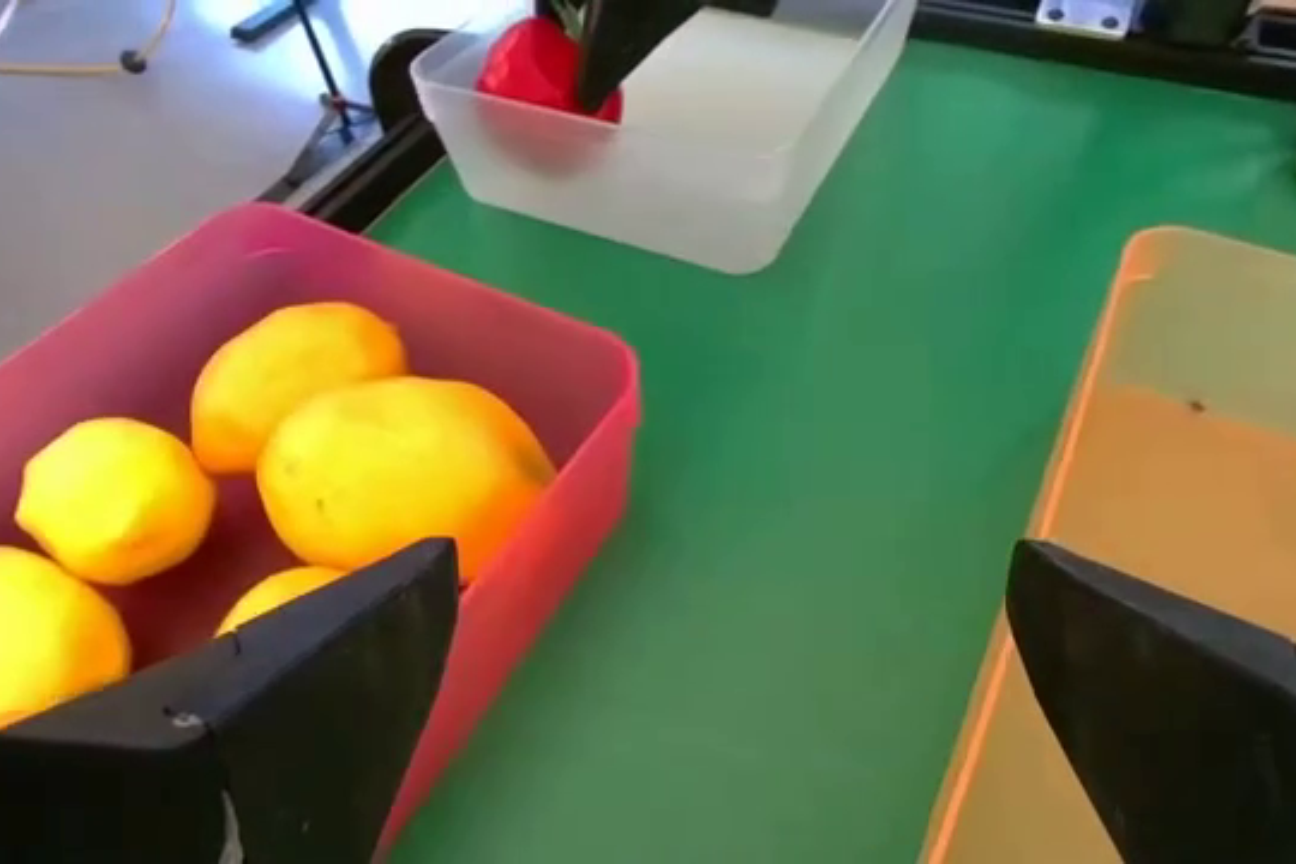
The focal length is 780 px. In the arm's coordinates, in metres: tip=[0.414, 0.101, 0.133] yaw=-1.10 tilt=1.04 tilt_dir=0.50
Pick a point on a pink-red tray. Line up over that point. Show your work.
Pink-red tray: pixel (114, 363)
Spot straight below the gripper: (728, 829)
Offset right in the picture ≈ -0.213 m
Offset up in the picture ≈ 0.141 m
Picture right, in the arm's axes = (cos(yaw), sin(yaw)) = (cos(-1.10), sin(-1.10)) = (0.454, -0.891)
Picture up, in the arm's axes = (-sin(yaw), cos(yaw)) = (0.891, 0.454)
Move = offset right × picture right + offset up × picture up = -0.213 × (0.454, -0.891) + 0.141 × (0.891, 0.454) = (0.029, 0.254) m
Target = tip + move = (0.414, 0.101) + (0.029, 0.254) = (0.443, 0.355) m
Length of the move = √(0.029² + 0.254²) = 0.256 m
Lined up before the move (within 0.02 m)? 0.256 ≥ 0.02, so no
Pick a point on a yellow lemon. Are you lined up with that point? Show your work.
Yellow lemon: pixel (118, 493)
Spot straight below the gripper: (728, 829)
Offset right in the picture ≈ -0.183 m
Offset up in the picture ≈ 0.082 m
Picture right, in the arm's axes = (cos(yaw), sin(yaw)) = (cos(-1.10), sin(-1.10)) = (0.454, -0.891)
Picture up, in the arm's axes = (-sin(yaw), cos(yaw)) = (0.891, 0.454)
Move = offset right × picture right + offset up × picture up = -0.183 × (0.454, -0.891) + 0.082 × (0.891, 0.454) = (-0.010, 0.200) m
Target = tip + move = (0.414, 0.101) + (-0.010, 0.200) = (0.404, 0.301) m
Length of the move = √((-0.010)² + 0.200²) = 0.200 m
Lined up (within 0.02 m)? 0.200 ≥ 0.02, so no
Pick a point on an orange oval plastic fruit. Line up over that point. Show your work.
Orange oval plastic fruit: pixel (320, 346)
Spot straight below the gripper: (728, 829)
Offset right in the picture ≈ -0.135 m
Offset up in the picture ≈ 0.142 m
Picture right, in the arm's axes = (cos(yaw), sin(yaw)) = (cos(-1.10), sin(-1.10)) = (0.454, -0.891)
Picture up, in the arm's axes = (-sin(yaw), cos(yaw)) = (0.891, 0.454)
Move = offset right × picture right + offset up × picture up = -0.135 × (0.454, -0.891) + 0.142 × (0.891, 0.454) = (0.065, 0.185) m
Target = tip + move = (0.414, 0.101) + (0.065, 0.185) = (0.479, 0.286) m
Length of the move = √(0.065² + 0.185²) = 0.196 m
Lined up before the move (within 0.02 m)? 0.196 ≥ 0.02, so no
